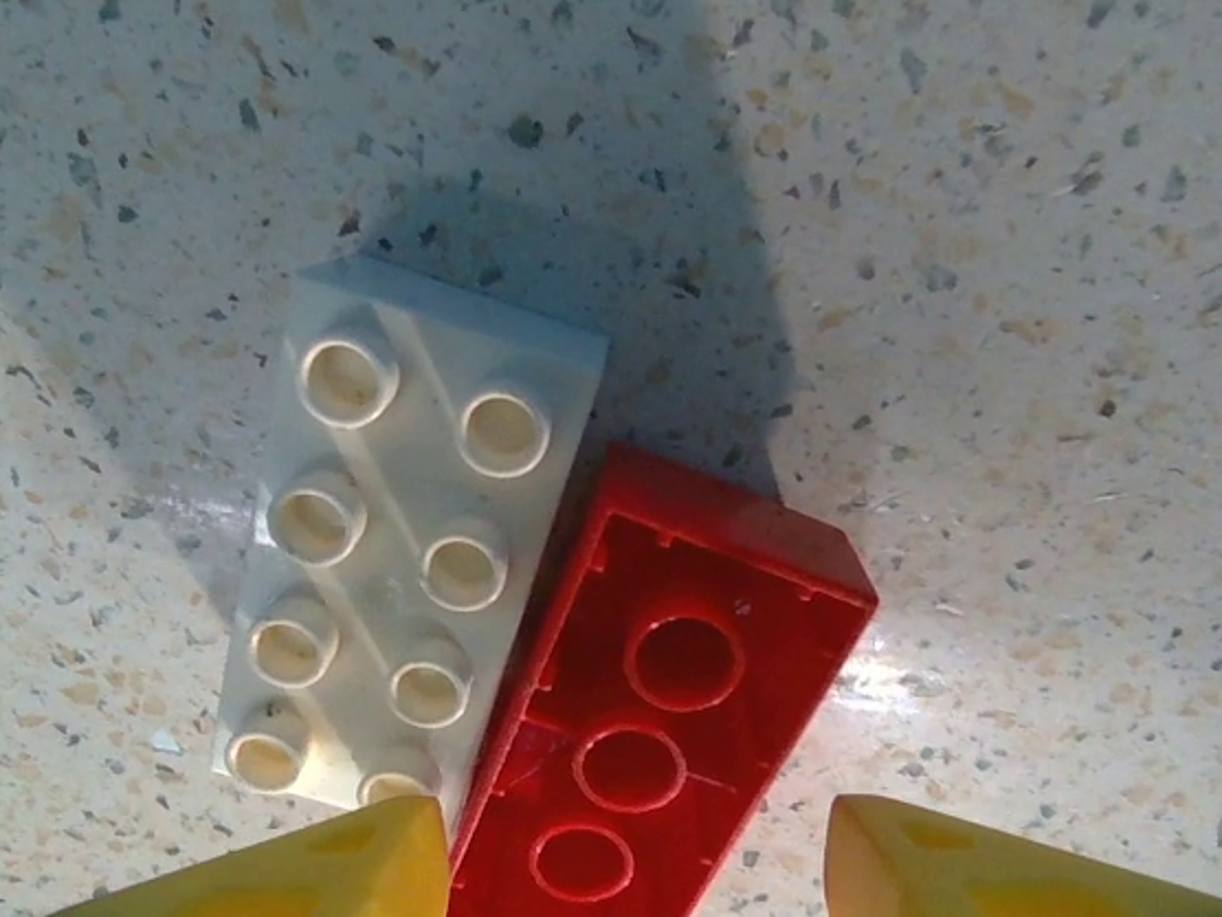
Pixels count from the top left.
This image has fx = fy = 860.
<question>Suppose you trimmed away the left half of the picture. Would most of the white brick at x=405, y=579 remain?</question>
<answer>No.</answer>
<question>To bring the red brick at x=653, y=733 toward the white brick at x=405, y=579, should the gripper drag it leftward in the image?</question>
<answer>Yes.</answer>
